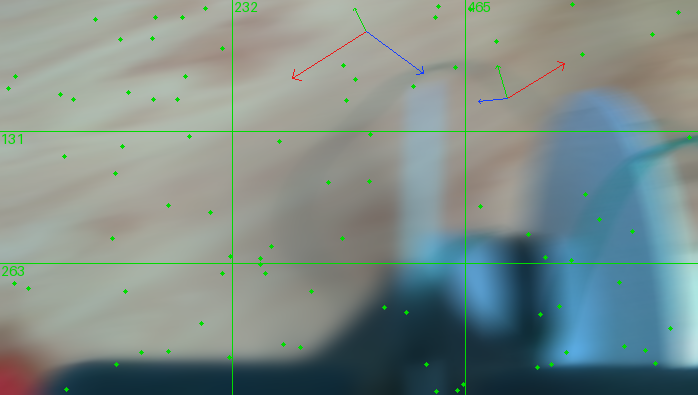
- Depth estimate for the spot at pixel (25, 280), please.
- 0.411 m.
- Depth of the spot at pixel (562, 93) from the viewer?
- 0.438 m.
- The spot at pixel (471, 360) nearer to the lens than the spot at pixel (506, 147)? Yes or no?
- Yes.
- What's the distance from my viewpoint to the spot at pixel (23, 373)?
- 0.395 m.
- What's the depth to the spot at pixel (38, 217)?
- 0.421 m.
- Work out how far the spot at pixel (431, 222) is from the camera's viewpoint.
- 0.414 m.
